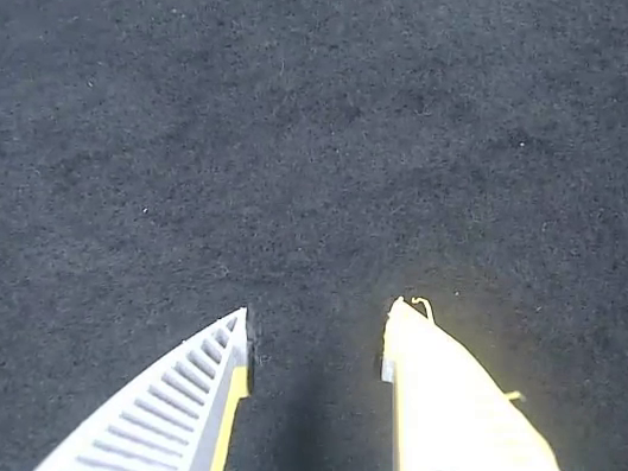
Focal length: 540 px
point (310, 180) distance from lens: 17.4 cm
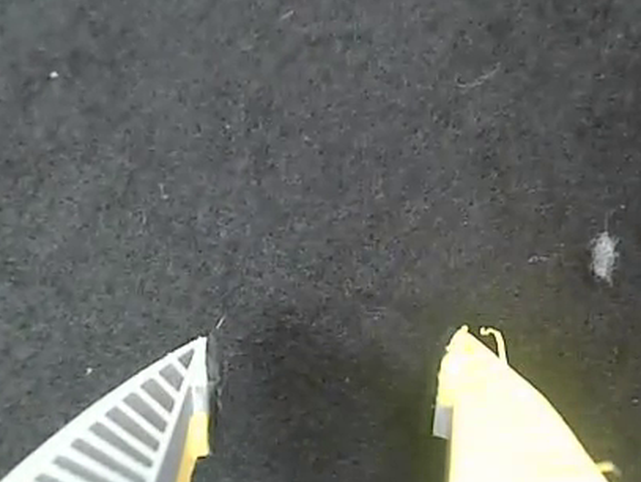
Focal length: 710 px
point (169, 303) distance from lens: 13.8 cm
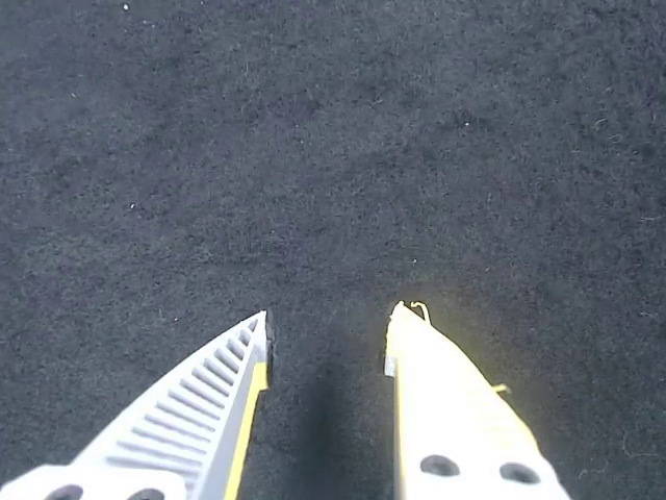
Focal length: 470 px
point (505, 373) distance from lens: 16.8 cm
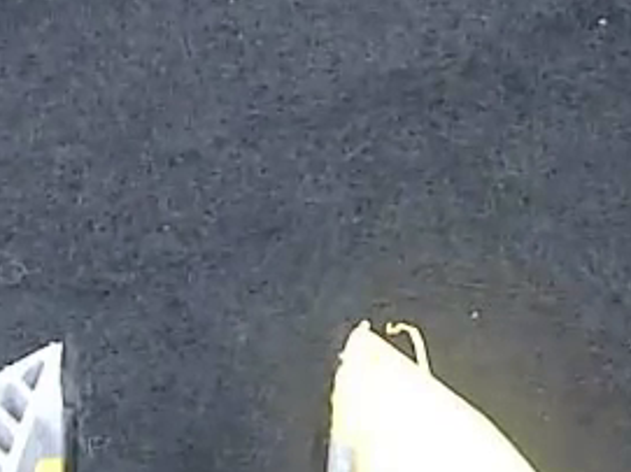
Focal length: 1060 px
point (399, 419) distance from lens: 11.7 cm
